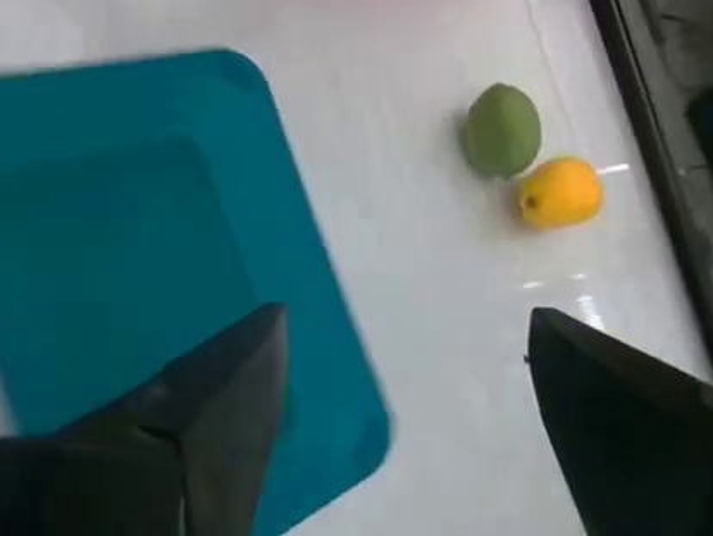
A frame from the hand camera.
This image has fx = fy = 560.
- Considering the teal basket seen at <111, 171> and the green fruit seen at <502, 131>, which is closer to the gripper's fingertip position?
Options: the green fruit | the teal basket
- the teal basket
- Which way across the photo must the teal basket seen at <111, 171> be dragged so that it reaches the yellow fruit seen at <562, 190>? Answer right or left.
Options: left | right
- right
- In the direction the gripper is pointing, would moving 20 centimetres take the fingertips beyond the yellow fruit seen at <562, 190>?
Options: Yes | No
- No
